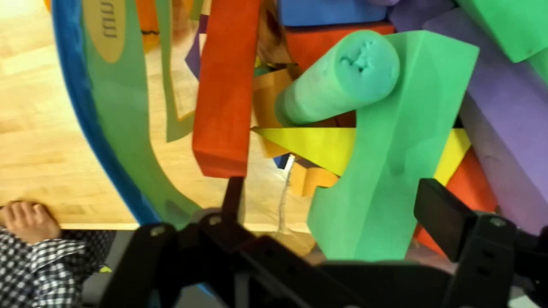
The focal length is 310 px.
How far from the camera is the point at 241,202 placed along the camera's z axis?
0.13 m

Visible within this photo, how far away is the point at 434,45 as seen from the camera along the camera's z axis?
163mm

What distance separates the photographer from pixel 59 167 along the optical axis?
0.63 m

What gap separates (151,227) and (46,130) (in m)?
0.63

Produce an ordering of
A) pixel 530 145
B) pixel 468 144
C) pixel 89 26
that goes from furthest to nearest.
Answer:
pixel 468 144 > pixel 530 145 > pixel 89 26

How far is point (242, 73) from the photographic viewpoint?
217 mm

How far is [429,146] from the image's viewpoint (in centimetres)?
17.8

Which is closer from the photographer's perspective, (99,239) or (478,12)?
(478,12)

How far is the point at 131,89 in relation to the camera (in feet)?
0.62

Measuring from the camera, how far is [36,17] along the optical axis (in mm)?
490

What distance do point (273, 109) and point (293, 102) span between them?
0.194 feet

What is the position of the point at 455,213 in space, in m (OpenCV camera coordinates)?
(0.073, 0.024, 0.127)

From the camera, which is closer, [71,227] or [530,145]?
[530,145]

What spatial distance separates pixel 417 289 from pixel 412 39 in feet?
0.43

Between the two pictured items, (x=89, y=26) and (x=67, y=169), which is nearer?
(x=89, y=26)

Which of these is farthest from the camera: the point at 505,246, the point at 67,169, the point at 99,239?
the point at 99,239

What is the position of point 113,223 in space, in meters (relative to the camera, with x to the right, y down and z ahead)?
(-0.344, 0.148, 0.670)

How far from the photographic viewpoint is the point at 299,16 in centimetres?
22.6

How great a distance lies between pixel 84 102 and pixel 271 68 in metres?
0.20

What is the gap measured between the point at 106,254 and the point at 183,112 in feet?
2.93

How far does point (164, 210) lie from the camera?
0.19 meters

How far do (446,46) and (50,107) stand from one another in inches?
24.79

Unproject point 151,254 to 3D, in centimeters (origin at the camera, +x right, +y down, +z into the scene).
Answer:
(-3.7, 3.0, 9.3)
